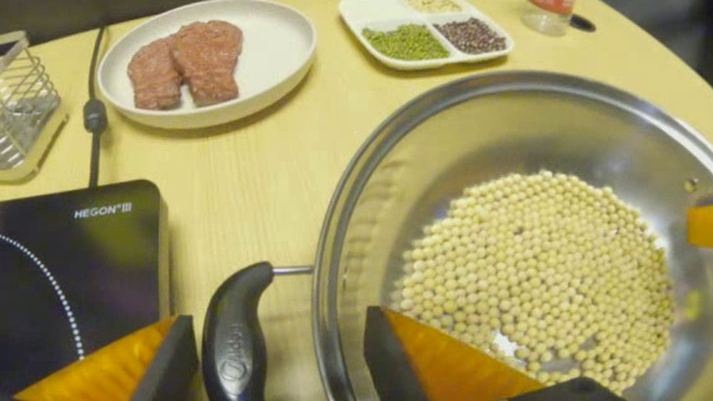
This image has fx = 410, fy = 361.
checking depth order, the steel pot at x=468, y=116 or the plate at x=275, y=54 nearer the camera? the steel pot
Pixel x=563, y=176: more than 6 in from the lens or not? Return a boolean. true
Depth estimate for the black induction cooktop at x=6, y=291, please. about 0.146 m
